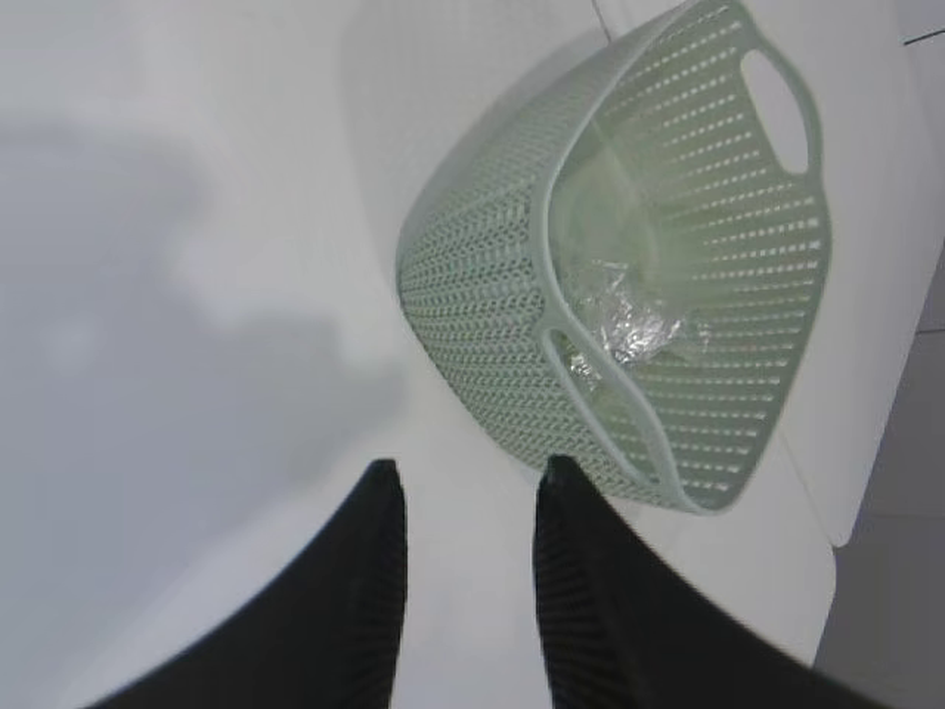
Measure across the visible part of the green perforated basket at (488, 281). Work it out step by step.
Physical span ≈ 18.2 cm
Edges: (445, 160), (818, 304)
Apparent span = √((818 - 445)² + (304 - 160)²) = 400 px
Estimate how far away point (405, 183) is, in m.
0.295
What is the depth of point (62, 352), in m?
0.203
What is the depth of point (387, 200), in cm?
28.8
